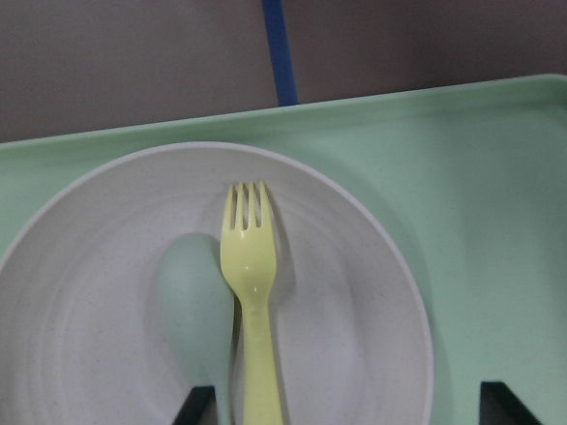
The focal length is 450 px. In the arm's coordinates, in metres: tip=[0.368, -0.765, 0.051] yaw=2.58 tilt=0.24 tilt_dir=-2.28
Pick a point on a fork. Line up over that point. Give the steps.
Fork: at (248, 258)
Going straight down, the gripper lands at: (334, 371)
Gap right in the image ≈ -0.039 m
Gap up in the image ≈ 0.052 m
Image right, in the arm's axes = (cos(yaw), sin(yaw)) = (cos(2.58), sin(2.58)) = (-0.846, 0.533)
Image up, in the arm's axes = (-sin(yaw), cos(yaw)) = (-0.533, -0.846)
Move = gap right · image right + gap up · image up = -0.039 · (-0.846, 0.533) + 0.052 · (-0.533, -0.846) = (0.005, -0.065) m
Target = tip + move = (0.368, -0.765) + (0.005, -0.065) = (0.373, -0.830) m
Length of the move = √(0.005² + (-0.065)²) = 0.065 m
Lined up before moving (within 0.02 m)? 0.065 ≥ 0.02, so no
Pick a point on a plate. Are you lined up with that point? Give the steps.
Plate: at (93, 384)
Going straight down, the gripper lands at: (334, 371)
Gap right in the image ≈ -0.112 m
Gap up in the image ≈ -0.003 m
Image right, in the arm's axes = (cos(yaw), sin(yaw)) = (cos(2.58), sin(2.58)) = (-0.846, 0.533)
Image up, in the arm's axes = (-sin(yaw), cos(yaw)) = (-0.533, -0.846)
Move = gap right · image right + gap up · image up = -0.112 · (-0.846, 0.533) + (-0.003) · (-0.533, -0.846) = (0.096, -0.057) m
Target = tip + move = (0.368, -0.765) + (0.096, -0.057) = (0.464, -0.822) m
Length of the move = √(0.096² + (-0.057)²) = 0.112 m
Lined up (within 0.02 m)? 0.112 ≥ 0.02, so no
